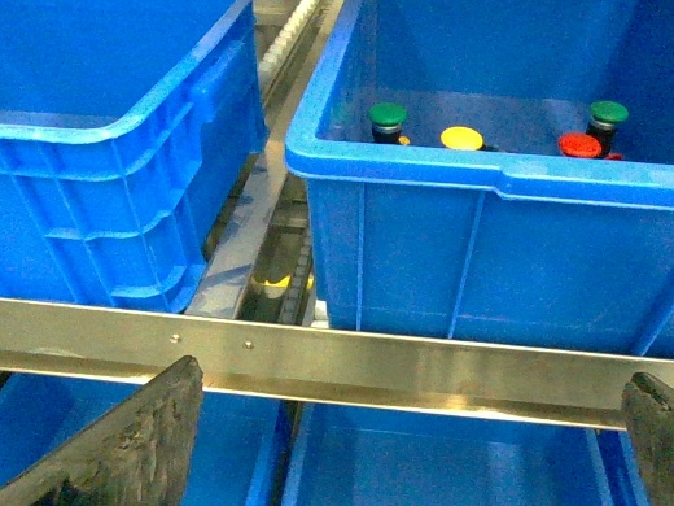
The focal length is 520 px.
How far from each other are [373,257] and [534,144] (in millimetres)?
409

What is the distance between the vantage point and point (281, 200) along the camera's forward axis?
21.31 inches

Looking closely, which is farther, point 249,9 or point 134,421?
point 249,9

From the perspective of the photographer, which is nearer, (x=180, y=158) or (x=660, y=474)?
(x=660, y=474)

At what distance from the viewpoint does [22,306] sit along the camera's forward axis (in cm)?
36.5

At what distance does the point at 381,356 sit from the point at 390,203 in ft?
0.36

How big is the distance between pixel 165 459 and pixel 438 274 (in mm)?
273

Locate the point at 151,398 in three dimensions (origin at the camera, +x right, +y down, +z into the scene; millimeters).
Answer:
(-30, 24, 85)

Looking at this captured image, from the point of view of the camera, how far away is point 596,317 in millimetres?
344

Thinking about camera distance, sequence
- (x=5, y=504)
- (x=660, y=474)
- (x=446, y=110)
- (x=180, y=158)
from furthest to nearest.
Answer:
(x=446, y=110) > (x=180, y=158) > (x=660, y=474) > (x=5, y=504)

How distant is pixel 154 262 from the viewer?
0.38 m

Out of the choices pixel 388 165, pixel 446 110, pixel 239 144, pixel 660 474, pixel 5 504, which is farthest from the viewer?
pixel 446 110

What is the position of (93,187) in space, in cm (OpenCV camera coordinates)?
(-15.4, -4.1, 33.5)

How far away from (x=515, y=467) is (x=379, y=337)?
2.144 feet

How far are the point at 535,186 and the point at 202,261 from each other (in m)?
0.29

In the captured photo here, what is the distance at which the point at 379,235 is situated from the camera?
0.32 metres

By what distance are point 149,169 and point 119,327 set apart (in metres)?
0.11

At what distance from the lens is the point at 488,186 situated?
27.8cm

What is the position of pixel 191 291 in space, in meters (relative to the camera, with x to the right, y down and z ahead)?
(-0.118, 0.031, 0.426)

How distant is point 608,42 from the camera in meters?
0.68

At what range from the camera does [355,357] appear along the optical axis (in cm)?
35.2

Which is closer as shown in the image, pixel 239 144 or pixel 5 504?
pixel 5 504

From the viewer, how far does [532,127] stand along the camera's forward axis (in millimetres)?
690
